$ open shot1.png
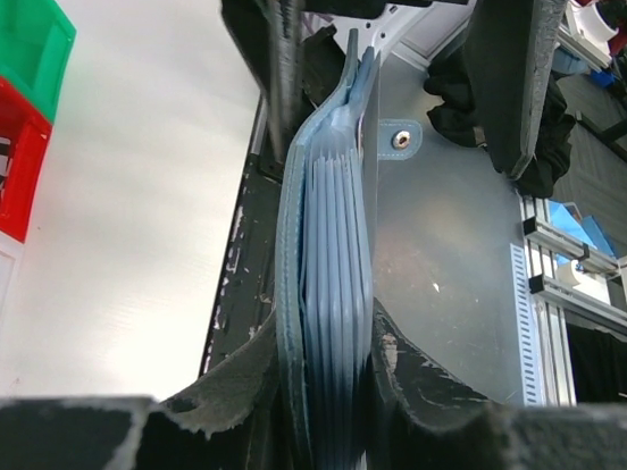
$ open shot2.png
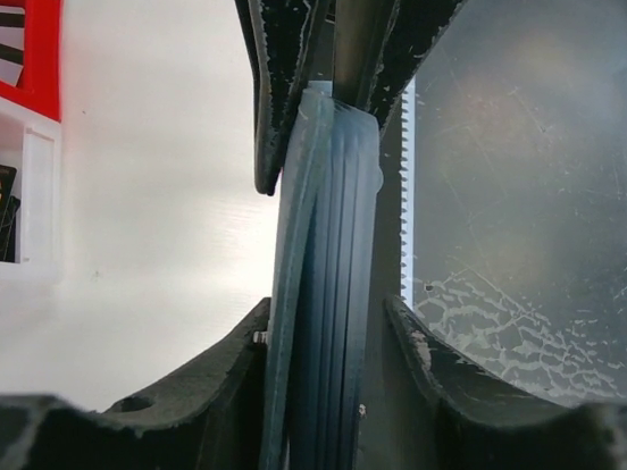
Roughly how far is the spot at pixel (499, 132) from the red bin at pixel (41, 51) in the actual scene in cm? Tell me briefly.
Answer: approx 44.4 cm
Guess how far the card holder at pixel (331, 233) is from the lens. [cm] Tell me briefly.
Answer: About 8.4 cm from the camera.
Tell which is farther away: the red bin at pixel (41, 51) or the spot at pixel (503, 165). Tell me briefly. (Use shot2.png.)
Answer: The spot at pixel (503, 165) sits farther back.
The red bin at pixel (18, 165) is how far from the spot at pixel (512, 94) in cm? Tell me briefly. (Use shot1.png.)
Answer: Just about 41.4 cm.
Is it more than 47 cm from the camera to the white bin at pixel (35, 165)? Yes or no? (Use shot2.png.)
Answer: No
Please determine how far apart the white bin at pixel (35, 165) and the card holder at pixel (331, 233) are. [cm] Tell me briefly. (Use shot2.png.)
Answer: Roughly 33.4 cm.
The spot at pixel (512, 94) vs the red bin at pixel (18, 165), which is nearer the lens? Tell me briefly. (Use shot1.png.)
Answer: The spot at pixel (512, 94) is nearer.
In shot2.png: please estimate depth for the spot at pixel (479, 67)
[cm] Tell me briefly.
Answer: 55.7 cm from the camera.
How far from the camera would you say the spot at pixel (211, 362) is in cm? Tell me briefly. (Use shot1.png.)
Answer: 48.6 cm.
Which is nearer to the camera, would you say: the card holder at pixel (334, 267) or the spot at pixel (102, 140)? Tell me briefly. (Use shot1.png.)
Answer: The card holder at pixel (334, 267), I think.
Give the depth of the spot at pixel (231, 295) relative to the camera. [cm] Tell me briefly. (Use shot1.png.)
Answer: Its depth is about 52.4 cm.
